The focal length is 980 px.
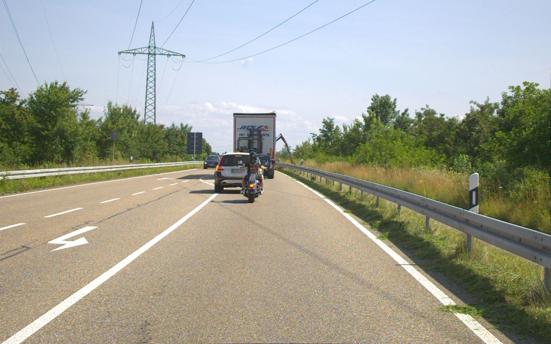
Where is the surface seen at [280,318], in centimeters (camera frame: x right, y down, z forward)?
(6, 137, 904)

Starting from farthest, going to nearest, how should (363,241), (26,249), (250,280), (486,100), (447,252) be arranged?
1. (486,100)
2. (363,241)
3. (26,249)
4. (447,252)
5. (250,280)

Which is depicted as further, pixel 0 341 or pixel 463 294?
pixel 463 294

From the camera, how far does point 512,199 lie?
26.1 m

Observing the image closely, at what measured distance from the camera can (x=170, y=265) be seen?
13320 mm

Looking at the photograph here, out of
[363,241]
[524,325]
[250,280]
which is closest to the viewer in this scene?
[524,325]

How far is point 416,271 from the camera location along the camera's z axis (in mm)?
12688

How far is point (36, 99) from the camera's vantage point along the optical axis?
60113 mm

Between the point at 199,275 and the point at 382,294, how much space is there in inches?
104

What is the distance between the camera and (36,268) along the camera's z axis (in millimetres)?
12684

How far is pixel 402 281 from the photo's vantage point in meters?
11.8

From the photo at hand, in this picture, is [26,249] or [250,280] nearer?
[250,280]

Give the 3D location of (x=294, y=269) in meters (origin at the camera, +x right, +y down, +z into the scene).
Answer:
(0.28, 1.31, 12.87)

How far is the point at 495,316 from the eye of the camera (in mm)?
9199

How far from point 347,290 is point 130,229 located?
349 inches

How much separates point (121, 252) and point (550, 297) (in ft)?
23.9

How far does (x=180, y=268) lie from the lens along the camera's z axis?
41.7ft

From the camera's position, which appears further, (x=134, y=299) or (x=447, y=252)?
(x=447, y=252)

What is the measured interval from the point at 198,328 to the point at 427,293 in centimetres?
323

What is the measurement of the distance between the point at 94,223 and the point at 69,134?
149 feet

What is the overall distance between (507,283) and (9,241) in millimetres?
8876

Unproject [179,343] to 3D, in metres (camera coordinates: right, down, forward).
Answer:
(-0.75, 1.39, 7.86)

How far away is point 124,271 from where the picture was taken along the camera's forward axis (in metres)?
12.4
